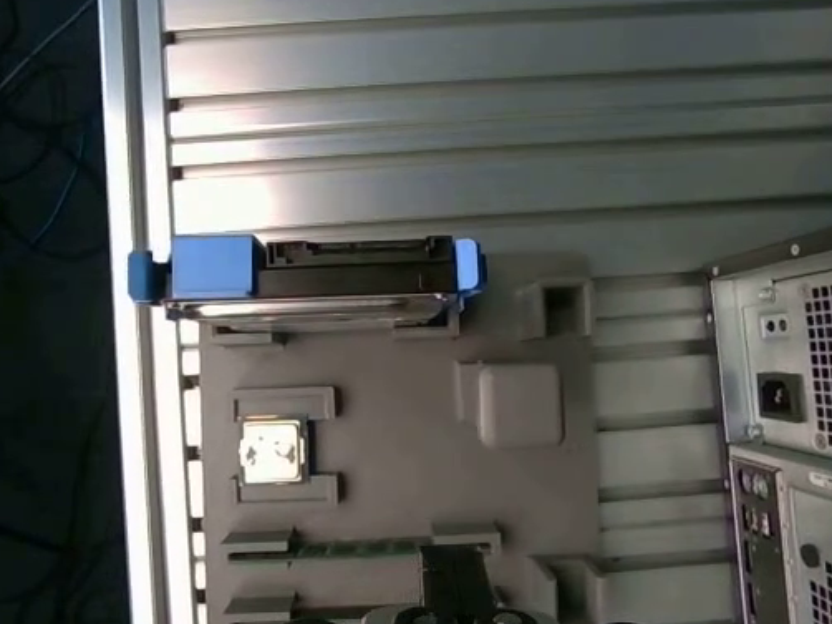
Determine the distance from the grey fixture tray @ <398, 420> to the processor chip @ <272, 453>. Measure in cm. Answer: Roughly 7.0 cm.
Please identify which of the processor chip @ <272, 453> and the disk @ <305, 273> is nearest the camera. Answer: The disk sits closer.
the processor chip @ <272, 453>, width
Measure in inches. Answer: It's about 1.4 in across.
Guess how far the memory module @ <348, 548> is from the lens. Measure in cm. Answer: I'd estimate 35.1 cm.
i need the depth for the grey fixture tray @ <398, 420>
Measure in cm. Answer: Depth: 36.2 cm.
